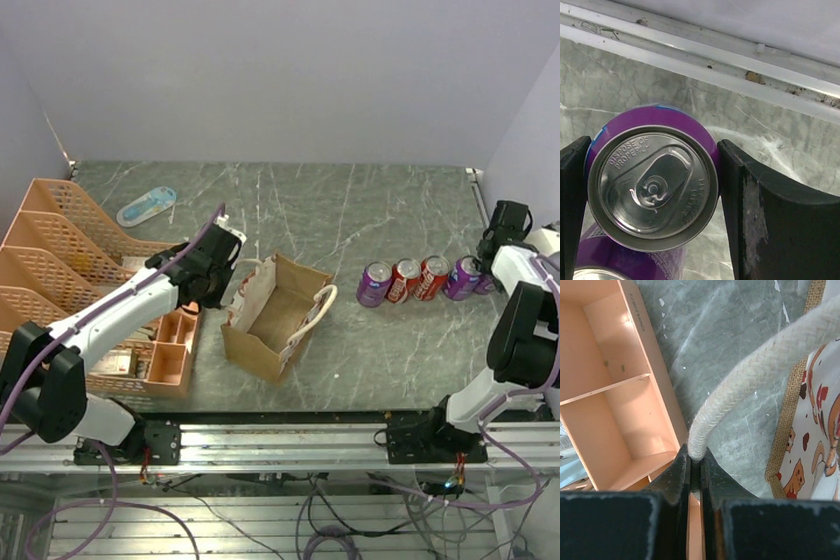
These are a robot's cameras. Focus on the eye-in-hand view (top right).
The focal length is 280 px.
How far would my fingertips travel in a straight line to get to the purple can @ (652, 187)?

0.036m

